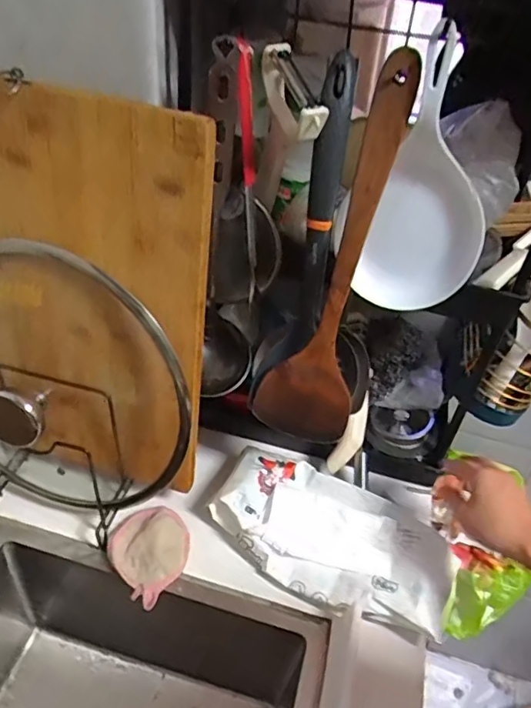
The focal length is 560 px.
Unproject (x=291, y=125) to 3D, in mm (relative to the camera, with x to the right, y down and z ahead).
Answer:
(22, -193, 471)

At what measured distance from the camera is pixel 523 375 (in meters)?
0.617

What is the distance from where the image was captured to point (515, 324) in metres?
0.601

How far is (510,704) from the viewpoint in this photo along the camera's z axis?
124.8 cm

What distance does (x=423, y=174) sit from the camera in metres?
0.471

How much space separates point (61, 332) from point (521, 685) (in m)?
1.319

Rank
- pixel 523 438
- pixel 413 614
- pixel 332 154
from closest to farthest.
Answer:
pixel 332 154, pixel 413 614, pixel 523 438

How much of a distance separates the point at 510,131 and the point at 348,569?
46.2 cm

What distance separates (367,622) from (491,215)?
1.422 ft

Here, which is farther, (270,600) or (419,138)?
(270,600)

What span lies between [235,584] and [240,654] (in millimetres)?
152

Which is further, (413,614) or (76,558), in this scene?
(76,558)

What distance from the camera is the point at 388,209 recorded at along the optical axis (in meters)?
0.508

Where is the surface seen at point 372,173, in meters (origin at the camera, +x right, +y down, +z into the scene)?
(0.089, -0.150, 0.463)

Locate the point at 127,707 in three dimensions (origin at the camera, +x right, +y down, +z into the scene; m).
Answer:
(-0.170, 0.436, 0.688)

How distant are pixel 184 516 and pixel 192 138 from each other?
0.440 meters

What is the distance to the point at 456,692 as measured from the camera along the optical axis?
4.138ft

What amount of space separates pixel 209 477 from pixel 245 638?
20.7cm

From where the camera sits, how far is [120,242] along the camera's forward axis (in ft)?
1.574

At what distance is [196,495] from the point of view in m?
0.718

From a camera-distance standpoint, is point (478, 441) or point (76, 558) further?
point (478, 441)

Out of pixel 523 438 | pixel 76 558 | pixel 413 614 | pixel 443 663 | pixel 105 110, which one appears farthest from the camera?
pixel 443 663

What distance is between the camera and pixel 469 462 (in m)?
0.583
